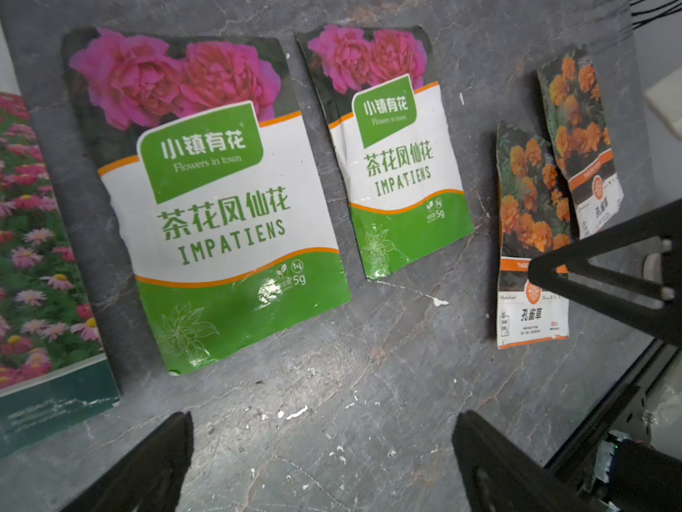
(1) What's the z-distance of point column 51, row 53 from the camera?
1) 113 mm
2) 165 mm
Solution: 1
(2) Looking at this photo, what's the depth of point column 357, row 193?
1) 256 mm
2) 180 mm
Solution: 2
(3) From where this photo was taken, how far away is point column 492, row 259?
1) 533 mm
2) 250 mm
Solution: 2
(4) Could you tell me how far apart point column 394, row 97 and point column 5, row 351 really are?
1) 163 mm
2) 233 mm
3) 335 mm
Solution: 2
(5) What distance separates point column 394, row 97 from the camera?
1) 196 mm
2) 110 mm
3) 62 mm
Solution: 1
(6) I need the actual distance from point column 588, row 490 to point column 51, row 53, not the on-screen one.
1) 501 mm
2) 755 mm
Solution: 1
